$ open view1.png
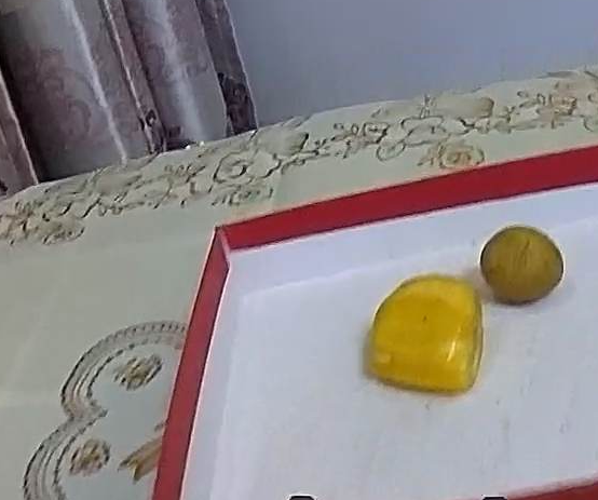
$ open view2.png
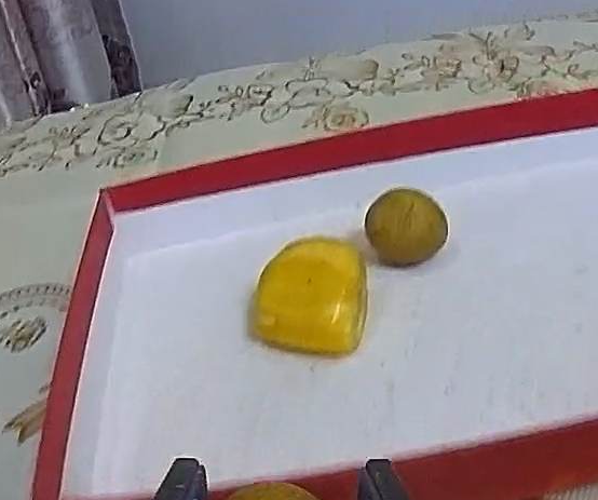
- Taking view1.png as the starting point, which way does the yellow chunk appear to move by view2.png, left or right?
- left
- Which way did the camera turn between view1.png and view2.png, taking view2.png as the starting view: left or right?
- left
